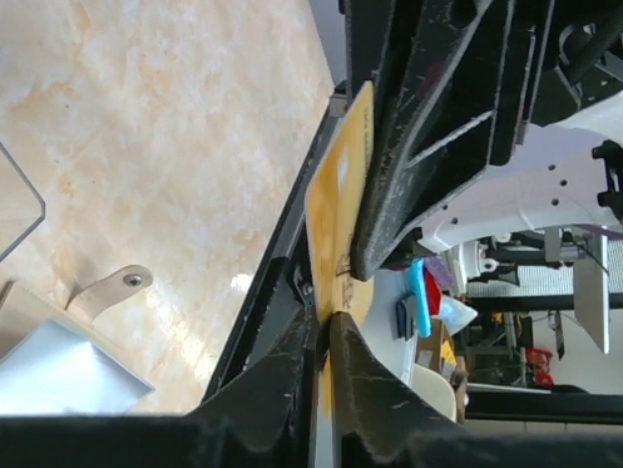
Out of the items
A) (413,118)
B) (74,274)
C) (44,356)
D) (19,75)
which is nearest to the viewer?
(413,118)

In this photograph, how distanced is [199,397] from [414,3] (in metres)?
0.365

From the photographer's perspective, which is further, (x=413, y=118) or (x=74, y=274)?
(x=74, y=274)

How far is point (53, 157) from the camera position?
32.4cm

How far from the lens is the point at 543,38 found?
0.185m

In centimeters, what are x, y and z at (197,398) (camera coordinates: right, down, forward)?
(-9.3, 13.4, 43.9)

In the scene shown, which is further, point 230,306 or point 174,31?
point 230,306

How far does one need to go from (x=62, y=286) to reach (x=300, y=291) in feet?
1.085

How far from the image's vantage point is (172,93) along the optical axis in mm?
440

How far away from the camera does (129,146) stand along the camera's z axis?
388mm

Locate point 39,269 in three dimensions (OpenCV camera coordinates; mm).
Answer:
(-154, 20, 308)

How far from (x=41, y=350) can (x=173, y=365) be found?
0.473 ft

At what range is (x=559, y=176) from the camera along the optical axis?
1.692ft

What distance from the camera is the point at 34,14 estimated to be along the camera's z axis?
0.321 metres

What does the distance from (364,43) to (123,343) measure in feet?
0.915

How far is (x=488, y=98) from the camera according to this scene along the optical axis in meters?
0.186

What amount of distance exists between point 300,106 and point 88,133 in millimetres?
375

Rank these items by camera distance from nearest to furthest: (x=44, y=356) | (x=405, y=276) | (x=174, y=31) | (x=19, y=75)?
(x=44, y=356)
(x=19, y=75)
(x=174, y=31)
(x=405, y=276)

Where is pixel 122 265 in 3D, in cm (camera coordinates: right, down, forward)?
(-12.9, 2.2, 37.1)

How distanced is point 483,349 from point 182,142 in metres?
5.657

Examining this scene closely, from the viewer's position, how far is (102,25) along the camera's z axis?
0.372 meters

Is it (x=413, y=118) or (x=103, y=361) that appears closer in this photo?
(x=413, y=118)

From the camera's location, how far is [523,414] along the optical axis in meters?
4.072
